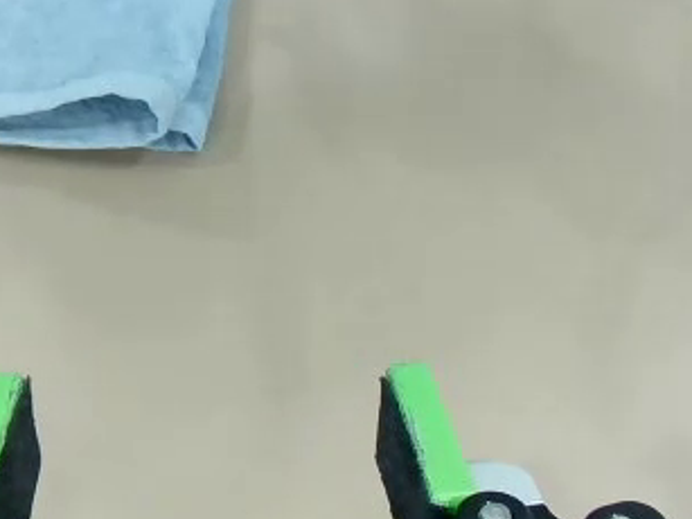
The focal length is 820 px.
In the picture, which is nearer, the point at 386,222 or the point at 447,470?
the point at 447,470

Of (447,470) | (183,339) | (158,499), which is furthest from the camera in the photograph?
(183,339)

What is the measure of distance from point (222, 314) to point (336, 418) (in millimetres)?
76

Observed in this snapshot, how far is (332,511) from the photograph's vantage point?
370 millimetres

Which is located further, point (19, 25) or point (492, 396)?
point (19, 25)

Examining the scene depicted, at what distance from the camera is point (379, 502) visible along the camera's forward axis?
14.74 inches

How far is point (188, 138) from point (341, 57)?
0.103 m

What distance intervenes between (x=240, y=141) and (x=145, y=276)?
91mm

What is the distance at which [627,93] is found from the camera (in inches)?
18.84

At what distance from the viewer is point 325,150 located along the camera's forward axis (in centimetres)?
44.0

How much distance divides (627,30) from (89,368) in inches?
15.16

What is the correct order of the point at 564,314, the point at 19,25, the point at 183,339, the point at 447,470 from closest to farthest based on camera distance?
the point at 447,470 → the point at 183,339 → the point at 564,314 → the point at 19,25

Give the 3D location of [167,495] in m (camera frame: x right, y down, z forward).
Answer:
(-0.079, 0.110, 0.363)

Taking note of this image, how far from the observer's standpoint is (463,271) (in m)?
0.422

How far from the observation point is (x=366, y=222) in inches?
16.80

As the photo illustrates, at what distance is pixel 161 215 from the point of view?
0.415 metres

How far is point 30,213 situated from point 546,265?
10.79 inches

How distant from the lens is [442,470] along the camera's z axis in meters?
0.115

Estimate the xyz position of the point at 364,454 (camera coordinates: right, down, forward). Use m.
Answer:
(0.010, 0.092, 0.381)

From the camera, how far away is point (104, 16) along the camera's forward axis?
456mm

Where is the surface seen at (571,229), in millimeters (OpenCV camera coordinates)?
(124, -15, 439)

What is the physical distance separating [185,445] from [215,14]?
0.819 feet

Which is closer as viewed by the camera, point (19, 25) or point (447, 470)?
point (447, 470)
